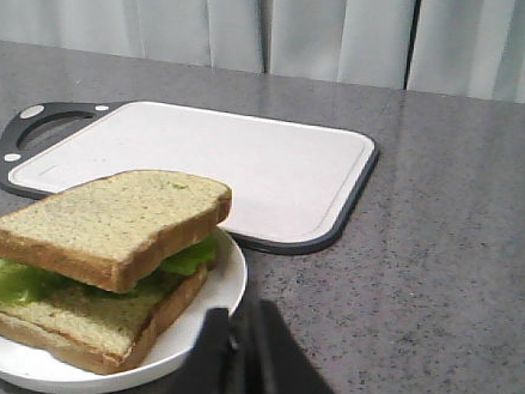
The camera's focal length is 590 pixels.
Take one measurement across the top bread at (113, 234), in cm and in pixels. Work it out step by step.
Real span ≈ 13.6 cm
Endpoints: (26, 264), (231, 194)
Span in the image = √((231 − 26)² + (264 − 194)²) = 217 px
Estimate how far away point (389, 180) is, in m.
0.546
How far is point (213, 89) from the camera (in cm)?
77.9
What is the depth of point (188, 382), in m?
0.084
